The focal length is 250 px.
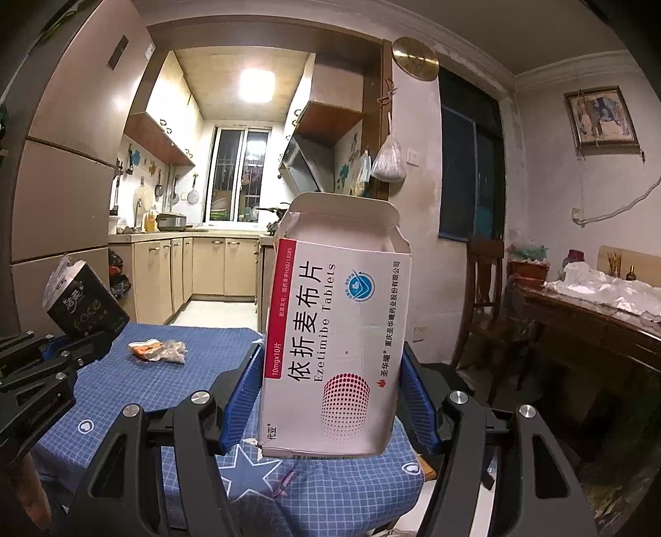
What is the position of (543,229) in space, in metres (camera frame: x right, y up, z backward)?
(1.603, 0.387, -1.386)

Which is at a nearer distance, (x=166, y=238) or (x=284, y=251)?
(x=284, y=251)

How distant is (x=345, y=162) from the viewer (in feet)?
5.75

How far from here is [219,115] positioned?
250.8cm

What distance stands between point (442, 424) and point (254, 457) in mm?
348

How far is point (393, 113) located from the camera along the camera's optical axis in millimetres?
1119

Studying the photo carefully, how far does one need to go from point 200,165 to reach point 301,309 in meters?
3.43

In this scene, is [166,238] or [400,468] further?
[166,238]

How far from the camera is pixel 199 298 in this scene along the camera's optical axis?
2.70 metres

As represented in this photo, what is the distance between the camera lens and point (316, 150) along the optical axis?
1920mm

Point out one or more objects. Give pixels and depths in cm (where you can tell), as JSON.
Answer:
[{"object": "cloth", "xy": [186, 399]}, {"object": "open white medicine box", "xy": [337, 343], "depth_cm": 10.8}]

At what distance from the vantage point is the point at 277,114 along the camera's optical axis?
8.623 ft

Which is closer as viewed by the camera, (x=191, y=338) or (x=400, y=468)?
(x=400, y=468)

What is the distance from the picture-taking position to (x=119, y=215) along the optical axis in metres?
1.53

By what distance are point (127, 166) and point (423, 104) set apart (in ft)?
7.73

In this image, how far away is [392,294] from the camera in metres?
0.11

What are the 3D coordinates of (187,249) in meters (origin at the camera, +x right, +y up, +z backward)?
(-1.515, 0.329, -2.379)

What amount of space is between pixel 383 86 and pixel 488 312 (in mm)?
1572
